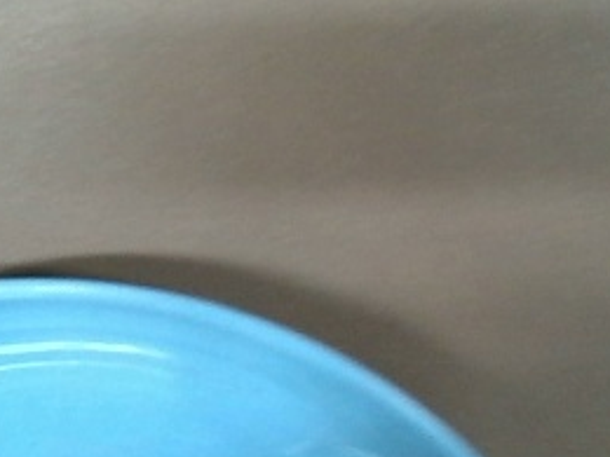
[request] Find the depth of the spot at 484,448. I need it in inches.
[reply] Approximately 7.0 inches.
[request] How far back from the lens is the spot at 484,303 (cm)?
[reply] Roughly 17.3 centimeters from the viewpoint.
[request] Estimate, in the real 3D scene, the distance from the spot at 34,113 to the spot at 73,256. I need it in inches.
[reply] Close to 1.1 inches.
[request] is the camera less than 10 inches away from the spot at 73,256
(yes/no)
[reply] Yes.
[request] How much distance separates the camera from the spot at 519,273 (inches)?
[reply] 6.8 inches, roughly.
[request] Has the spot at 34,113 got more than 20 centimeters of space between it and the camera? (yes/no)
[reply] No.
